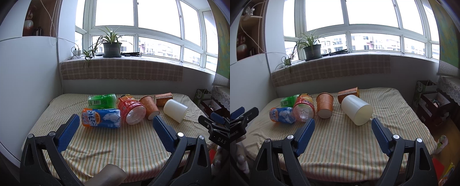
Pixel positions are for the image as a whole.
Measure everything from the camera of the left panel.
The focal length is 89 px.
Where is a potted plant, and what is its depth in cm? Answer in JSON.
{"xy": [112, 48], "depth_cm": 57.3}
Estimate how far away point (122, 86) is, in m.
0.59
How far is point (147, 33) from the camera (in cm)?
103.6
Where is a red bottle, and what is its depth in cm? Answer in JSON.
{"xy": [130, 110], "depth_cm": 25.9}
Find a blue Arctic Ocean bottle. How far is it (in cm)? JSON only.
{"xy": [101, 117], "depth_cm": 25.5}
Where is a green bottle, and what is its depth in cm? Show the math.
Location: (102, 101)
Opposite edges: (87, 102), (116, 101)
Apparent size = √((116 − 87)² + (102 − 101)²) = 29 px
Physical size ≈ 11.5 cm
Distance = focal length × physical size / apparent size = 89 × 11.5 / 29 = 35.3 cm
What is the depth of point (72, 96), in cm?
47.4
